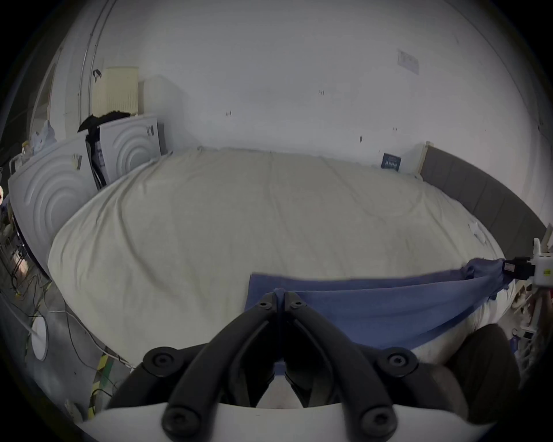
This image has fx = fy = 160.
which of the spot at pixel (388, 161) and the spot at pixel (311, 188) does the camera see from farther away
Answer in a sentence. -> The more distant is the spot at pixel (388, 161).
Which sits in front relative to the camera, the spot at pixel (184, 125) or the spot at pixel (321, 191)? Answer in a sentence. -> Pretty sure it's the spot at pixel (321, 191).
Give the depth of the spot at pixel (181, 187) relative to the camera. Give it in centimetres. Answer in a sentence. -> Its depth is about 48.7 cm.
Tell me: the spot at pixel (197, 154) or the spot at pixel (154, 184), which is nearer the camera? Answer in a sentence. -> The spot at pixel (154, 184) is closest.
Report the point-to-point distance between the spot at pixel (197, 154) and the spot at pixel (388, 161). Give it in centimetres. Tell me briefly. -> About 139.7 cm, straight-line.
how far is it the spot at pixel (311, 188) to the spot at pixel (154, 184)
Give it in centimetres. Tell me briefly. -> ~57.9 cm
